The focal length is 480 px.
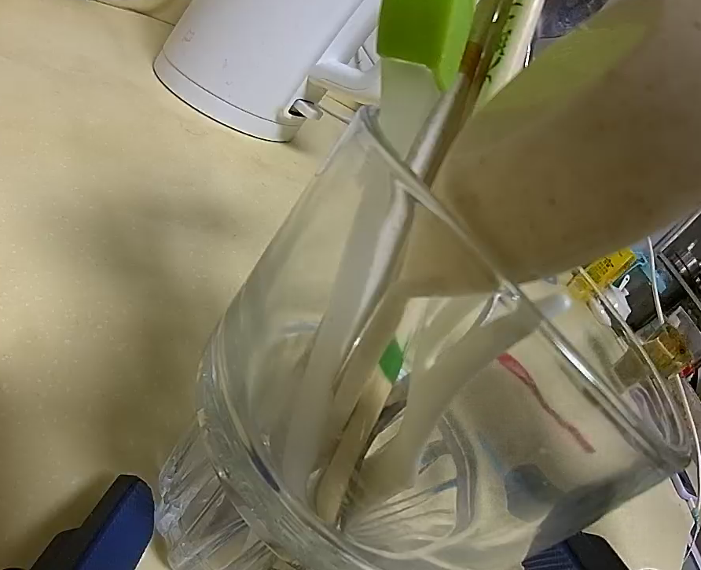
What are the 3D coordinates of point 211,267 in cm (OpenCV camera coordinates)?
(-6.2, -0.8, 20.9)

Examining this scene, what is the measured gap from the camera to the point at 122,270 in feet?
0.56

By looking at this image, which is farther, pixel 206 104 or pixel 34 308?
pixel 206 104

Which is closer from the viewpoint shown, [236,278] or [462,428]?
[462,428]

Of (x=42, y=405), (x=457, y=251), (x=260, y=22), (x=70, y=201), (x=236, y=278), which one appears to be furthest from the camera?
(x=260, y=22)

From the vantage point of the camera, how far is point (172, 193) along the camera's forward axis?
0.23 meters

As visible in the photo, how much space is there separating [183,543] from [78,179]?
0.17m

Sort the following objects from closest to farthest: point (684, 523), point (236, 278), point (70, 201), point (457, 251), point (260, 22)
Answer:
point (457, 251)
point (70, 201)
point (236, 278)
point (260, 22)
point (684, 523)

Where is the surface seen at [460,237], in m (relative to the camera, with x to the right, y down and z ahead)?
(0.012, -0.006, 0.054)

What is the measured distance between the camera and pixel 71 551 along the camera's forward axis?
69 millimetres

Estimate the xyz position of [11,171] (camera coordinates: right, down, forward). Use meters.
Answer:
(-0.144, -0.055, 0.168)

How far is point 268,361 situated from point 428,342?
2.6 cm

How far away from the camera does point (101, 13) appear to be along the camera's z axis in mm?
376

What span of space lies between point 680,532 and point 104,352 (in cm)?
56.2

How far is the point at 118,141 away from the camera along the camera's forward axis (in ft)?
0.78

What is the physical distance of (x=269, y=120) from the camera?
35.6 cm

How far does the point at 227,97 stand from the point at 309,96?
0.203 feet

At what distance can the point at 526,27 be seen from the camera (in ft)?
0.24

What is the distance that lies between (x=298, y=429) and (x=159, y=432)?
8.5cm

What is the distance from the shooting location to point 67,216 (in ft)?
0.57

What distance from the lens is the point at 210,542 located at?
0.301 ft

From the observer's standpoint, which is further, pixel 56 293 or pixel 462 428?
pixel 56 293

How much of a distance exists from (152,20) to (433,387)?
0.54m
